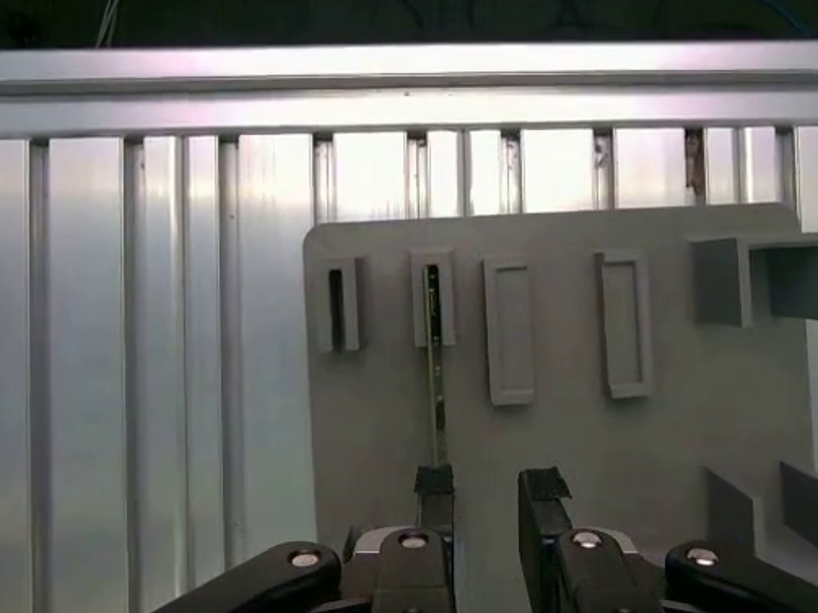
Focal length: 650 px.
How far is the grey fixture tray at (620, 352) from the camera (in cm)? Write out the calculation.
Physical size ≈ 20.7 cm
Edge pixels: (312, 430), (809, 406)
Apparent size = sqrt((809 - 312)^2 + (430 - 406)^2) = 498 px
Depth = focal length * physical size / apparent size = 650 * 20.7 / 498 = 27.0 cm
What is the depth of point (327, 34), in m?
1.104
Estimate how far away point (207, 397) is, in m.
0.268
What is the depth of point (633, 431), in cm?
26.3
